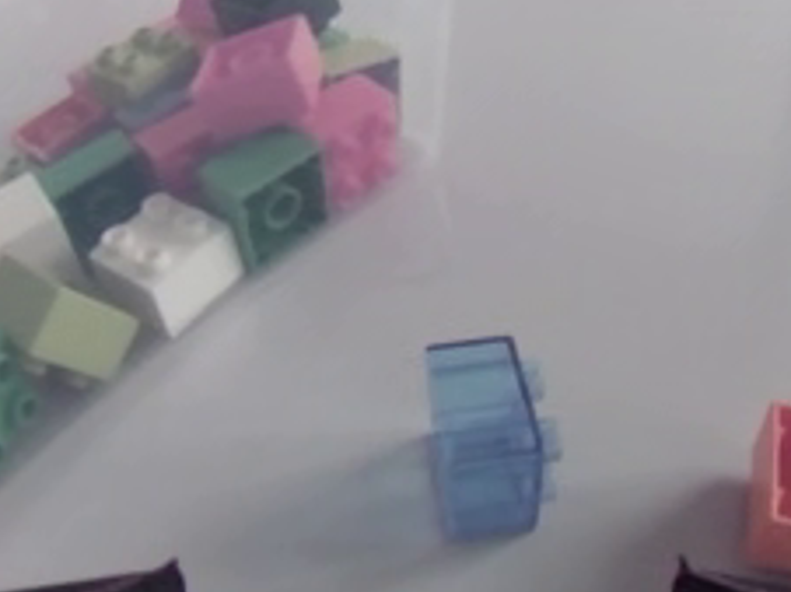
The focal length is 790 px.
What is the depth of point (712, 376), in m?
0.197
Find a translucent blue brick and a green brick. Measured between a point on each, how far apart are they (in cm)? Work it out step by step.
Translucent blue brick: at (495, 443), depth ≈ 15.4 cm
Green brick: at (260, 176), depth ≈ 20.7 cm
Gap across the image ≈ 8.9 cm
Depth gap = 20.7 − 15.4 = 5.3 cm
Straight-line distance = √(gap across the image² + depth gap²) = √(8.9² + 5.3²) = 10.4 cm
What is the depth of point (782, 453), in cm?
16.1
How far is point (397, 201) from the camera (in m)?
0.251
